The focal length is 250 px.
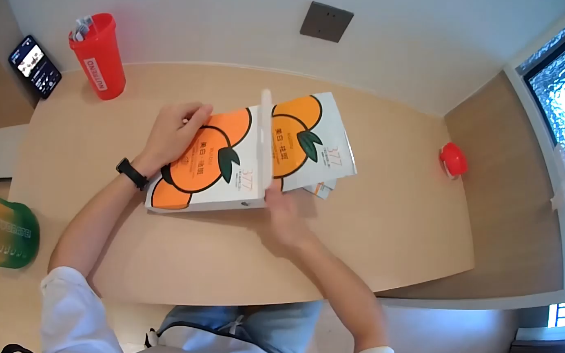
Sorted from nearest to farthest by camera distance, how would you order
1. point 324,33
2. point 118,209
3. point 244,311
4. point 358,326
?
point 118,209 → point 358,326 → point 324,33 → point 244,311

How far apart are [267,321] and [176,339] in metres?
0.226

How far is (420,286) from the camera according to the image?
0.600m

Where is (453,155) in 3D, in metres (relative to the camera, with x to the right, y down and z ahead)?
(0.510, -0.077, 0.622)

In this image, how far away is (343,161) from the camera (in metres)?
0.314

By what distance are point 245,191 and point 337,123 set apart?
153 mm

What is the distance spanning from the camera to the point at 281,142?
34.0cm

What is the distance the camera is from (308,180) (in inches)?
12.76

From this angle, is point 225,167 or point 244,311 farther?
point 244,311

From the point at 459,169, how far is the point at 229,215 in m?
0.675

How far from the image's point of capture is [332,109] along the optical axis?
337mm

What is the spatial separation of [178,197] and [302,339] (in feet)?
1.541

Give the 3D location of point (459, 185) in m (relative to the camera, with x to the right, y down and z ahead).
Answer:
(0.532, 0.011, 0.618)

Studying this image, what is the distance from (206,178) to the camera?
0.343 meters

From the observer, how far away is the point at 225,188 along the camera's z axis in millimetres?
330

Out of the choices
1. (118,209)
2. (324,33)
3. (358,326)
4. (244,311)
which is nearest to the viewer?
(118,209)

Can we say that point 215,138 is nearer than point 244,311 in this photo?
Yes

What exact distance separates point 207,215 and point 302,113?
0.662ft

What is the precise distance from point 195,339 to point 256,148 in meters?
0.428

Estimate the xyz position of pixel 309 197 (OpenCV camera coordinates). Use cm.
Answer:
(5.0, 3.8, 46.4)

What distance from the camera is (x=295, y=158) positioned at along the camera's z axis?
0.331m

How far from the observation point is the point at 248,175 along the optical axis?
0.329 metres

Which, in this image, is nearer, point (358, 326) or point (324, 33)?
point (358, 326)
